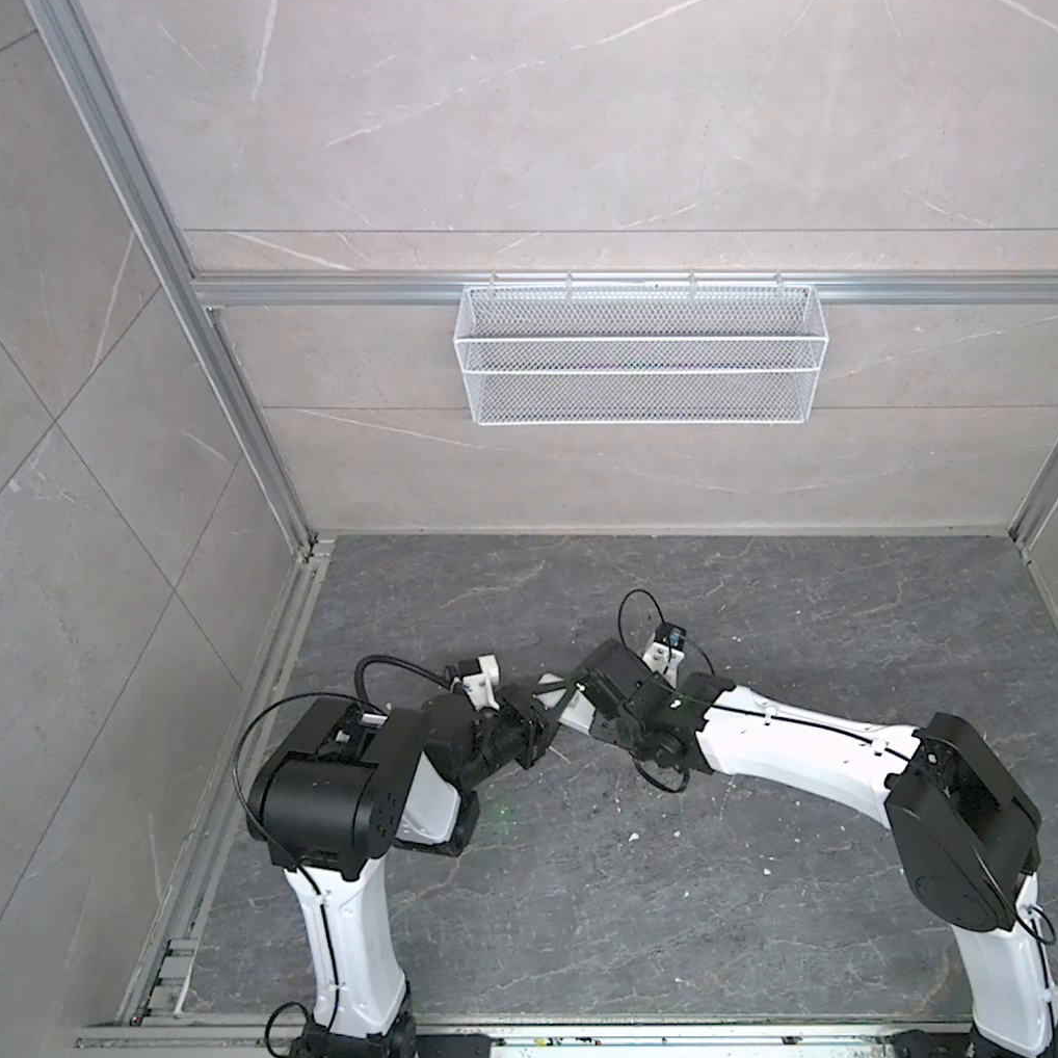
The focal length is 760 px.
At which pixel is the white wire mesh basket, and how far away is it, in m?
(734, 361), 0.902 m
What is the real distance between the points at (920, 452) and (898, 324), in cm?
22.8
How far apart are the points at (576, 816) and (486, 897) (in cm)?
13.8
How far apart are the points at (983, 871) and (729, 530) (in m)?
0.794
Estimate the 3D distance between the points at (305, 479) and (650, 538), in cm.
55.1
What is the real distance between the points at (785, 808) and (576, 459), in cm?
58.7
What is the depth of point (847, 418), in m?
1.104
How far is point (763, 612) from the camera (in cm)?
113.0
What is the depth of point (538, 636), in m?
1.101
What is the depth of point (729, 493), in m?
1.208
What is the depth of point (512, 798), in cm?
94.4
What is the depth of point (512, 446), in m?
1.138
